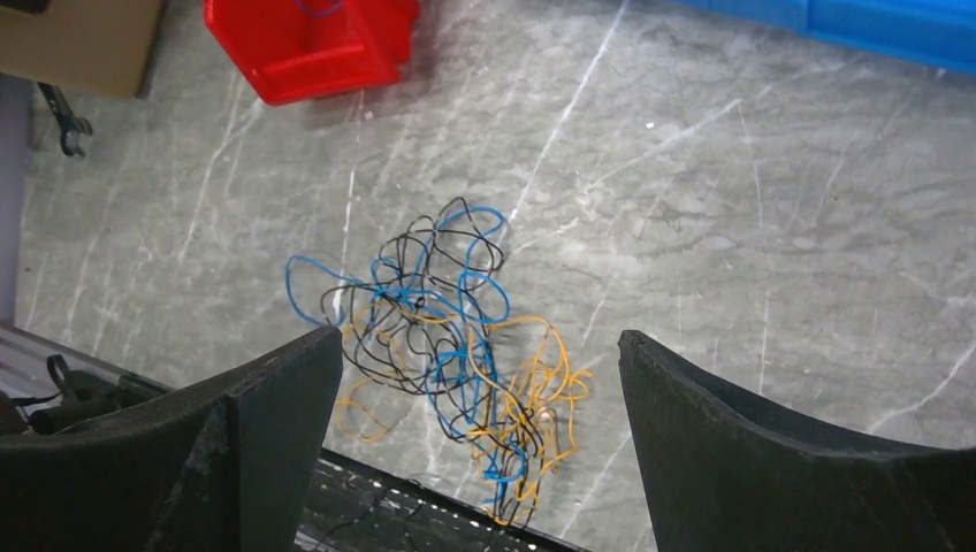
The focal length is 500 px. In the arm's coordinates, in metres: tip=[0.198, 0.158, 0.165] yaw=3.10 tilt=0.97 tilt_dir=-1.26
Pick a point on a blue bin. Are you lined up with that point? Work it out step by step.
Blue bin: pixel (913, 29)
Where the gripper would land if lowered straight down: (610, 310)
Gap right in the image ≈ 0.131 m
Gap up in the image ≈ 0.117 m
Image right, in the arm's axes = (cos(yaw), sin(yaw)) = (cos(3.10), sin(3.10)) = (-0.999, 0.042)
Image up, in the arm's axes = (-sin(yaw), cos(yaw)) = (-0.042, -0.999)
Move = gap right × image right + gap up × image up = 0.131 × (-0.999, 0.042) + 0.117 × (-0.042, -0.999) = (-0.136, -0.111) m
Goal = tip + move = (0.198, 0.158) + (-0.136, -0.111) = (0.062, 0.047) m
Distance to move = √((-0.136)² + (-0.111)²) = 0.176 m
Lined up (within 0.02 m)? 0.176 ≥ 0.02, so no
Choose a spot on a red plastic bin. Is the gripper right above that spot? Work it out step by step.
Red plastic bin: pixel (306, 56)
Where the gripper would land if lowered straight down: (610, 310)
Gap right in the image ≈ -0.190 m
Gap up in the image ≈ 0.166 m
Image right, in the arm's axes = (cos(yaw), sin(yaw)) = (cos(3.10), sin(3.10)) = (-0.999, 0.042)
Image up, in the arm's axes = (-sin(yaw), cos(yaw)) = (-0.042, -0.999)
Move = gap right × image right + gap up × image up = -0.190 × (-0.999, 0.042) + 0.166 × (-0.042, -0.999) = (0.183, -0.174) m
Goal = tip + move = (0.198, 0.158) + (0.183, -0.174) = (0.381, -0.016) m
Distance to move = √(0.183² + (-0.174)²) = 0.253 m
Lined up (within 0.02 m)? 0.253 ≥ 0.02, so no
